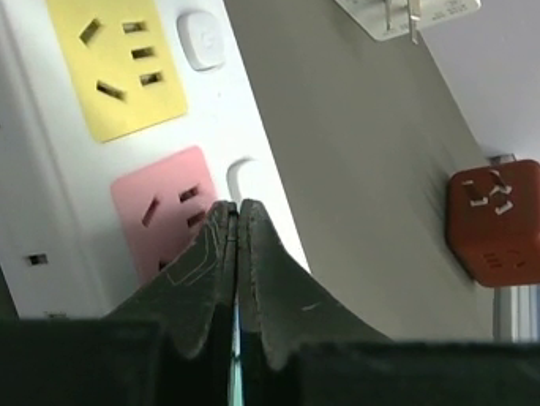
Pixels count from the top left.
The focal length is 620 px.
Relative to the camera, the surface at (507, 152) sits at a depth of 568mm.
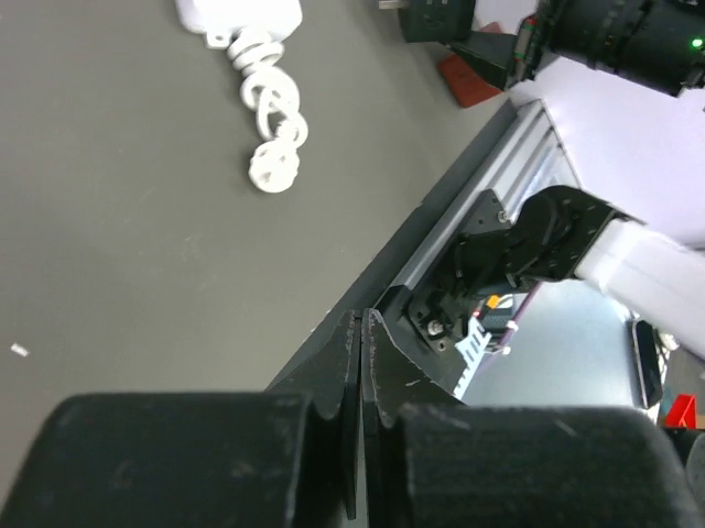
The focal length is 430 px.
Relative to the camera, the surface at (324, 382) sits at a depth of 85mm.
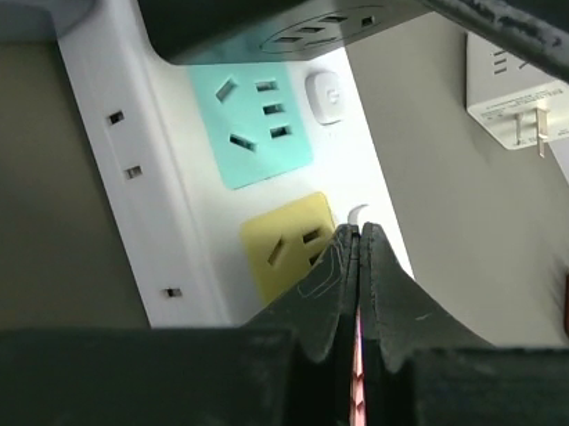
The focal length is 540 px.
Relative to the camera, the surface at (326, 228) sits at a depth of 148mm.
